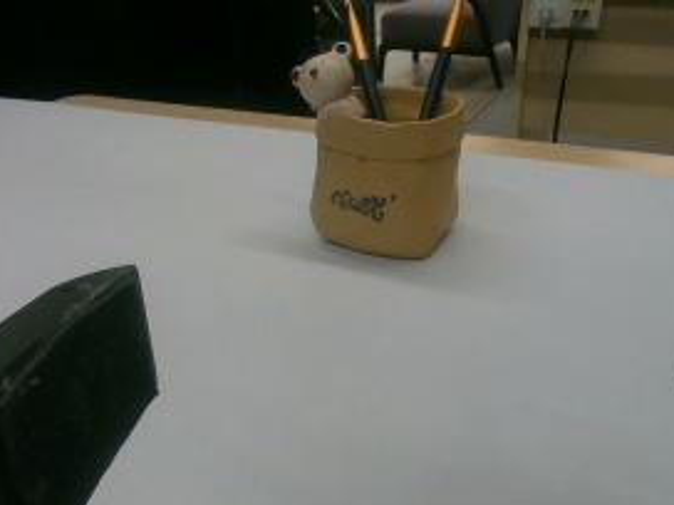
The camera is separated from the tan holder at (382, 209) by 28.1 centimeters.
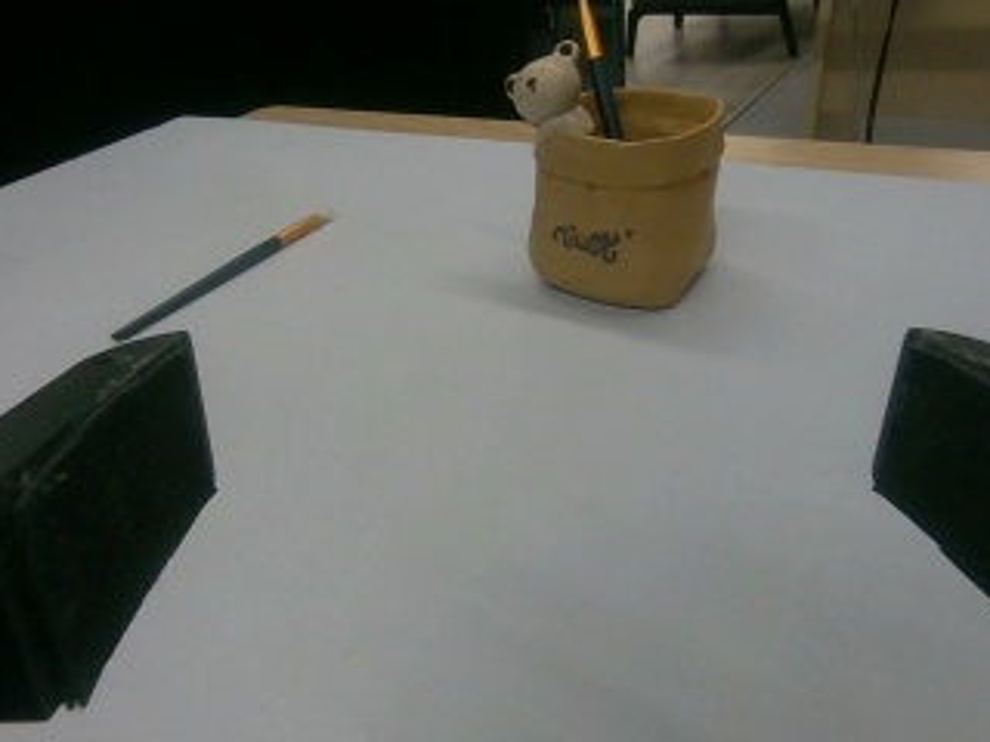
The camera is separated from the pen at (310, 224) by 41.7 centimeters.
